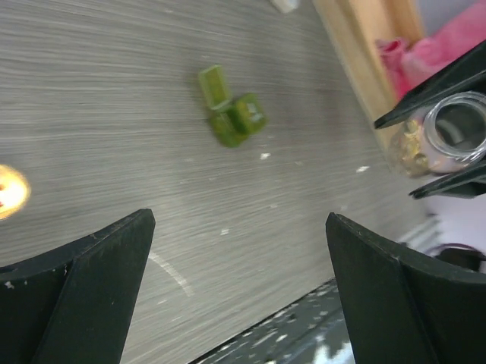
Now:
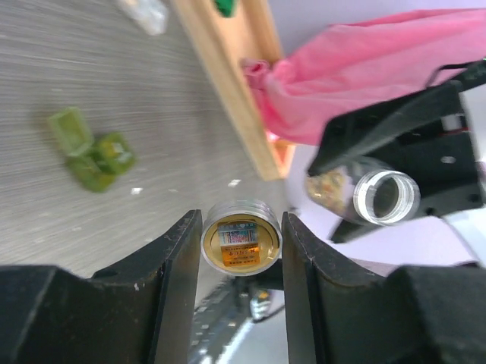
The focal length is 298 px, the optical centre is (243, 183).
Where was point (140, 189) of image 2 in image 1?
[269, 156]
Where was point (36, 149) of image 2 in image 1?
[187, 104]
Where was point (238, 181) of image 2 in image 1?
[367, 168]
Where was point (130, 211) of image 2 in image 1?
[258, 174]
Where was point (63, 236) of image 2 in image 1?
[201, 183]
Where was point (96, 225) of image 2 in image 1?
[228, 180]
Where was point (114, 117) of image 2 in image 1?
[249, 85]
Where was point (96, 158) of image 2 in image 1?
[232, 116]
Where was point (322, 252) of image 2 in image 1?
on the gripper
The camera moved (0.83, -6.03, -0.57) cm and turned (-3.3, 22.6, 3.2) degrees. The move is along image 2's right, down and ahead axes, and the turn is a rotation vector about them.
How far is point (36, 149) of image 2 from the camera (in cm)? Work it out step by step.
Match in image 1: (187, 104)
Lens distortion: small
With the camera's turn undone = (187, 104) rotated by (3.3, -22.6, -3.2) degrees = (39, 77)
Disparity in y = 77 - 149 = -72 px
Pixels from centre = 77 - 183 = -106 px
Depth = (focal length * move down - pixels from centre * move ahead) / disparity = (298 * (-6.03) - (-106) * (-0.57)) / (-72) = (-1796.94 - 60.42) / (-72) = -1857.36 / (-72) = 25.8 cm
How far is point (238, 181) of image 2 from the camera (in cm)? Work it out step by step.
Match in image 1: (367, 168)
Lens distortion: small
With the camera's turn undone = (367, 168) rotated by (3.3, -22.6, -3.2) degrees = (242, 149)
Disparity in y = 149 - 181 = -32 px
Pixels from centre = 149 - 183 = -34 px
Depth = (focal length * move down - pixels from centre * move ahead) / disparity = (298 * (-6.03) - (-34) * (-0.57)) / (-32) = (-1796.94 - 19.38) / (-32) = -1816.32 / (-32) = 56.8 cm
